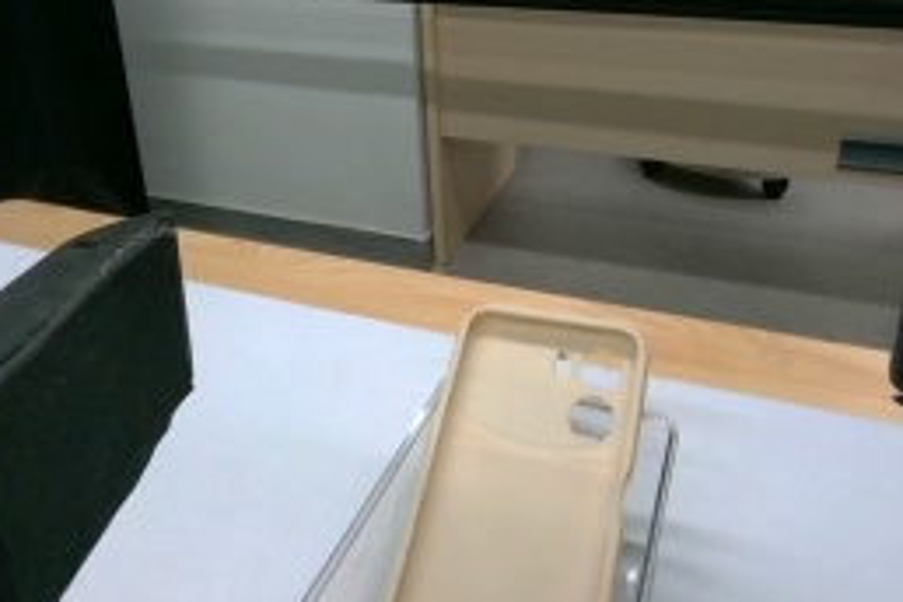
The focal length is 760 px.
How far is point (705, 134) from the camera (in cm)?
143.0
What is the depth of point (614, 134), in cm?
149.9
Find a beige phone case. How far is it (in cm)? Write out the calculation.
Position in the image: (516, 519)
Edges: (428, 455), (621, 486)
Size in the image = sqrt((621 - 428)^2 + (486 - 455)^2) = 195 px
Real size: about 7.6 cm
Distance from the camera = focal length * real size / size in the image = 760 * 7.6 / 195 = 29.6 cm
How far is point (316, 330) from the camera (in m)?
0.487
